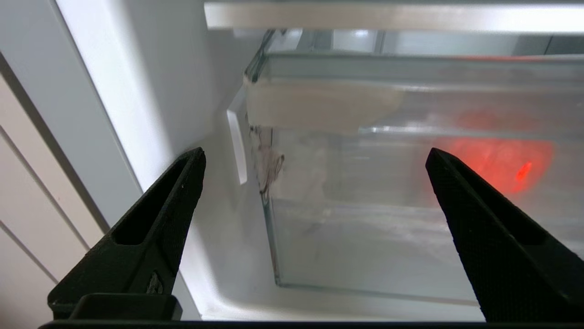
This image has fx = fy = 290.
What's the range from the camera to the point at 42,202?
Answer: 17.9 centimetres
the depth at the point at 25,141?
Answer: 15.4 centimetres
Give the depth of the point at 50,277 relative to the camera.
Answer: 24.1 centimetres
Which of the point at 115,253 and the point at 209,262 is the camera farther from?
Answer: the point at 209,262
How far back from the lens is the point at 78,202?
Answer: 18.4 centimetres
Q: distance between the point at 42,202 and the point at 25,141?
Answer: 4.4 centimetres
Is the point at 452,189 nearer than 8 centimetres to the camera or not? True or false?
Answer: false
